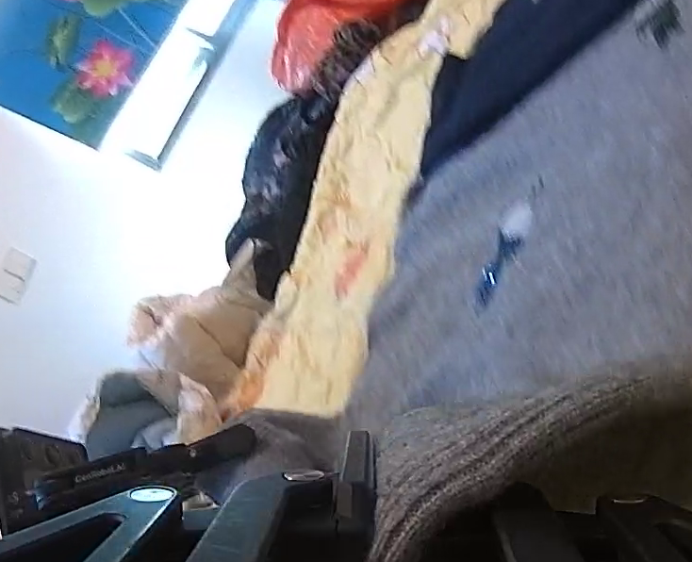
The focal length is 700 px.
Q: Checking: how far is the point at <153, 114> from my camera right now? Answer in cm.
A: around 249 centimeters
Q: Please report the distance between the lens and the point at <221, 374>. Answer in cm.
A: around 112 centimeters
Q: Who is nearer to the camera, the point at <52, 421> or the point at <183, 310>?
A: the point at <183, 310>
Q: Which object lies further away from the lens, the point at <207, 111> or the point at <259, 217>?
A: the point at <207, 111>
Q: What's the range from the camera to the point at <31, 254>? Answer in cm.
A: around 229 centimeters
